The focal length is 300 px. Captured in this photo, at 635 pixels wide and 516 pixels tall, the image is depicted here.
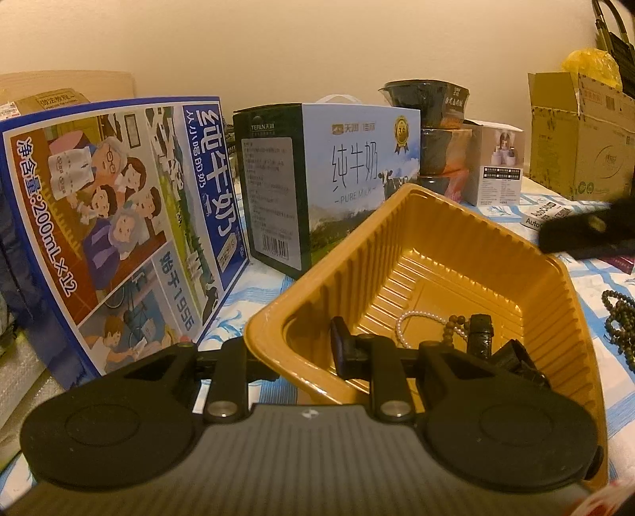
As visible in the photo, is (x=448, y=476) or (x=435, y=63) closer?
(x=448, y=476)

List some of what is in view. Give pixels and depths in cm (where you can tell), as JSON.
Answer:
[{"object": "dark bead necklace", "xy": [619, 318]}, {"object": "small white box", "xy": [496, 163], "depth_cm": 53.0}, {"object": "cardboard box", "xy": [580, 135]}, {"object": "pearl bracelet", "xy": [413, 322]}, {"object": "black strap", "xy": [481, 334], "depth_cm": 19.6}, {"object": "gold plastic tray", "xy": [468, 222], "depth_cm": 27.9}]

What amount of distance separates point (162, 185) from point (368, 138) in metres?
0.25

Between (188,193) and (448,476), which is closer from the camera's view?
(448,476)

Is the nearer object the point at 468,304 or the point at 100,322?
the point at 100,322

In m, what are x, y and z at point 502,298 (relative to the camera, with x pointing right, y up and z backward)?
(0.217, -0.053, -0.276)

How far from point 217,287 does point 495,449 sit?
304 mm

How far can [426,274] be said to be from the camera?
11.25 inches

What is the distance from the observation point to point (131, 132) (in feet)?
0.57

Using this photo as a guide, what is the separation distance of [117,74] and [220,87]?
47.7 cm

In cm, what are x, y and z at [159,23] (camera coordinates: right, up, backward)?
(-65.5, 99.7, -87.7)

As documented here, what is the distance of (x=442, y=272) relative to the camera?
0.964ft

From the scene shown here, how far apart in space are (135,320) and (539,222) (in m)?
0.62

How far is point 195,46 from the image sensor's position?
0.95 m

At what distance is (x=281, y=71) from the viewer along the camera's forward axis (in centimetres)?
100.9

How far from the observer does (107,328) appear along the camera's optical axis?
5.93 inches

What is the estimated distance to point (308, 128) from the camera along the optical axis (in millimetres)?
271

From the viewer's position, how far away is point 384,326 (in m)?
0.22
